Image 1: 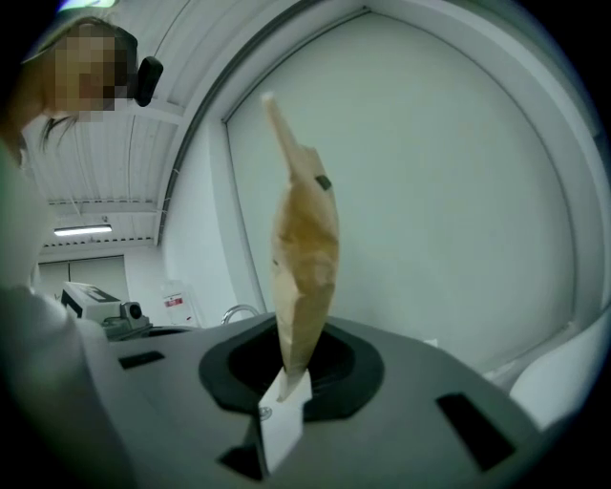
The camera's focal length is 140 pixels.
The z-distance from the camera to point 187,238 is 1091 mm.
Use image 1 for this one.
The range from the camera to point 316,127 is 538 mm.
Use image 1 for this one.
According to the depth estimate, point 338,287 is 525 mm from the camera.
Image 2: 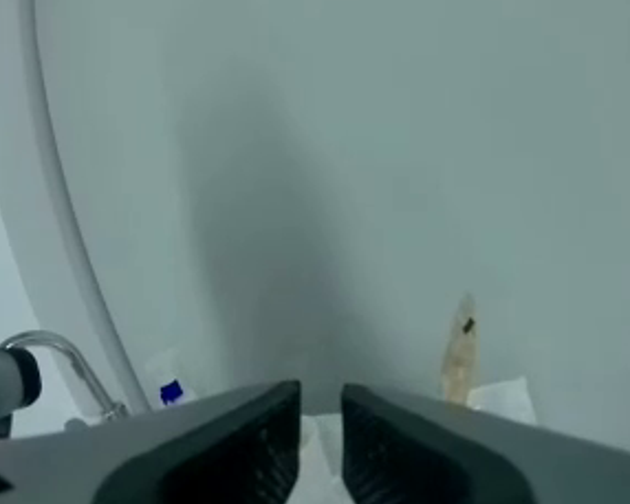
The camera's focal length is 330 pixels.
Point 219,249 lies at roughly 537 mm from the camera.
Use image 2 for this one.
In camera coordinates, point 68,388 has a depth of 575 mm.
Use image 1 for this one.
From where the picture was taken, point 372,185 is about 441 mm away.
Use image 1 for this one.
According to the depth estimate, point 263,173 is 724 mm from the camera.
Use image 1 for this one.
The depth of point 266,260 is 733 mm.
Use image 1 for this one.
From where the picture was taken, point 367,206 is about 457 mm away.
